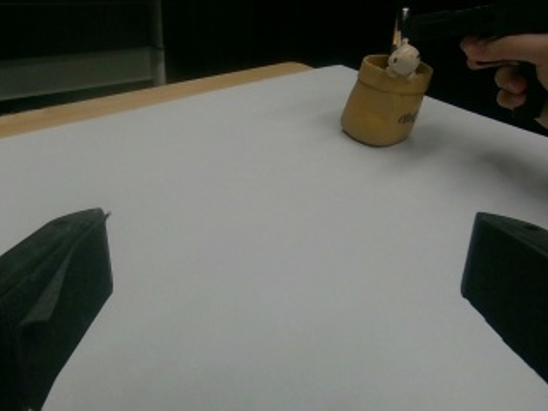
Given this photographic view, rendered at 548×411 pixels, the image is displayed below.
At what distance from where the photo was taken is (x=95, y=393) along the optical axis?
16.6 cm

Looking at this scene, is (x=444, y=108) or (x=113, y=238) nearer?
(x=113, y=238)

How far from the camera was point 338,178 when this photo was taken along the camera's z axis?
0.351m

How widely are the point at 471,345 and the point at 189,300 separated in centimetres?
16.5

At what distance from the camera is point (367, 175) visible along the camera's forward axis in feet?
1.185

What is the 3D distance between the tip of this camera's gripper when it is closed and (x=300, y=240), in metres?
0.161

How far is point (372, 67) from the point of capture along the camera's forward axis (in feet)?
1.239

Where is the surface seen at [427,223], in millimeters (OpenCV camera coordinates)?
(124, 15, 311)

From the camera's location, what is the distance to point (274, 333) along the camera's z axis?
20.7 cm

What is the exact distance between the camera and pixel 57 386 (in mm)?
165

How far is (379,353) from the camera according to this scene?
20.7 cm

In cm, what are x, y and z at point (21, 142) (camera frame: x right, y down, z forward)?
(-23.7, -5.9, 33.1)

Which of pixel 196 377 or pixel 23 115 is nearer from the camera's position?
pixel 196 377

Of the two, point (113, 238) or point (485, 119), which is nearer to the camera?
point (113, 238)

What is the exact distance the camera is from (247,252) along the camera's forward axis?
0.838ft

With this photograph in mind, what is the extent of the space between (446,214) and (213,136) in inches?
9.20

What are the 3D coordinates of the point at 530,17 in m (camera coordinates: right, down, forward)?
(0.208, -0.153, 0.316)

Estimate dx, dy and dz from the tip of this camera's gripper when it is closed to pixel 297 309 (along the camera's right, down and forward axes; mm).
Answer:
(12, 54, 109)

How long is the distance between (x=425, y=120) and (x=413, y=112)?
0.110 meters

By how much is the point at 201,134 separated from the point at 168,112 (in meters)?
0.066

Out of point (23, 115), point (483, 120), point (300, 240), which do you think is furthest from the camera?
point (483, 120)

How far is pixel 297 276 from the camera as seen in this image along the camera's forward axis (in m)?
0.244

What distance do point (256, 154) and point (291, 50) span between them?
1136 millimetres

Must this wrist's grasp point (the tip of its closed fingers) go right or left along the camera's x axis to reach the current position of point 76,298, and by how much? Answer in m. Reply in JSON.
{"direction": "left", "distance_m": 0.041}

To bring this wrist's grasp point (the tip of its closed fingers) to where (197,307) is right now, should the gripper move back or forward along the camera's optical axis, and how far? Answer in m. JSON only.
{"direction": "forward", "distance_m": 0.099}

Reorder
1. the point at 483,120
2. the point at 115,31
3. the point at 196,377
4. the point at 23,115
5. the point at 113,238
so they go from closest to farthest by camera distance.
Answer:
1. the point at 196,377
2. the point at 113,238
3. the point at 23,115
4. the point at 483,120
5. the point at 115,31

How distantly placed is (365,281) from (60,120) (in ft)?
1.236
